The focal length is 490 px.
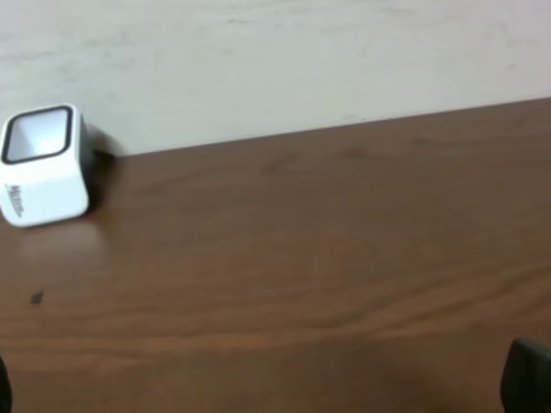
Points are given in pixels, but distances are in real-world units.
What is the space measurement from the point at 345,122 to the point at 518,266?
0.997ft

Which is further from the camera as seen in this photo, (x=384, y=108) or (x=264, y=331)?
(x=384, y=108)

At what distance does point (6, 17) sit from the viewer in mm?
530

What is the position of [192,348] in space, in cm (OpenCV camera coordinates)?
(-5.7, 9.6, 32.9)

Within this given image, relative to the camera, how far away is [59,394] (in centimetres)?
30.7

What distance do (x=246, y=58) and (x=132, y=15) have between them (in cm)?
13.5

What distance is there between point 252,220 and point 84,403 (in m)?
0.216

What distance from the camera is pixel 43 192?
0.475 meters

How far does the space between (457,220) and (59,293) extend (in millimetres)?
335

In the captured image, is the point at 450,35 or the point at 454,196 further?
the point at 450,35

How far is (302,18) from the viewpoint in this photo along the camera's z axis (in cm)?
55.0

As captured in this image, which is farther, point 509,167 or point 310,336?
point 509,167

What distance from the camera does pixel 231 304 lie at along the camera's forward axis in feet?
1.187

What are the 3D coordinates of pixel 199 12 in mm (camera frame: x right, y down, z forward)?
(-84, -214, 541)

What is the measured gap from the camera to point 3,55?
0.551 m

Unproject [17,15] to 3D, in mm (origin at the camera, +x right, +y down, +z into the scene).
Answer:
(-287, -212, 530)

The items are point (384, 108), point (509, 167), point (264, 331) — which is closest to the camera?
point (264, 331)

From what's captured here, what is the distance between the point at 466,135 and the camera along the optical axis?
0.551m

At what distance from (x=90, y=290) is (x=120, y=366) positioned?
95mm

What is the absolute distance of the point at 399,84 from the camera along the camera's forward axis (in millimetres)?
594

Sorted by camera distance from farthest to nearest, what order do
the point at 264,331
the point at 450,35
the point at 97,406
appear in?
1. the point at 450,35
2. the point at 264,331
3. the point at 97,406

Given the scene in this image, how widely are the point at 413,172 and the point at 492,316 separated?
201 millimetres

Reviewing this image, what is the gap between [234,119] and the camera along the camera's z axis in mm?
606
